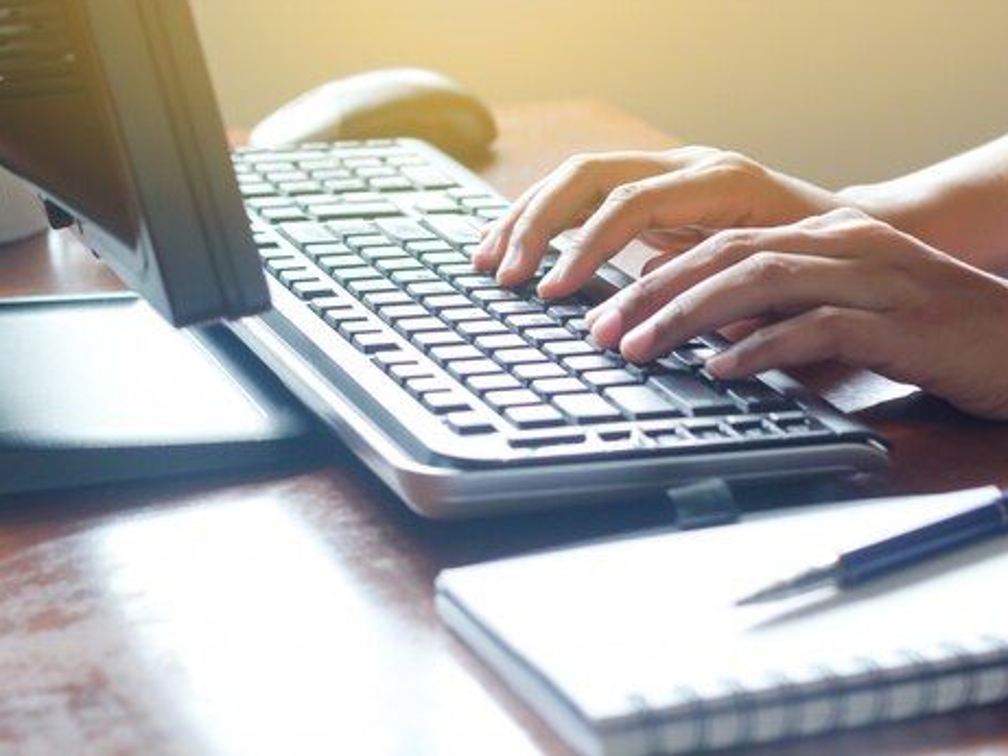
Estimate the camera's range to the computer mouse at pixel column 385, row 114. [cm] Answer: 141.4
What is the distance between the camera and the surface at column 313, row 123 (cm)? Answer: 140.6
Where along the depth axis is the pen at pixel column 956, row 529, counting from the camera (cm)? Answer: 86.3
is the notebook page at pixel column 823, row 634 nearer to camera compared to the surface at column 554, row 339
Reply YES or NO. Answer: YES
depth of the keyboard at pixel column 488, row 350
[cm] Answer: 96.4
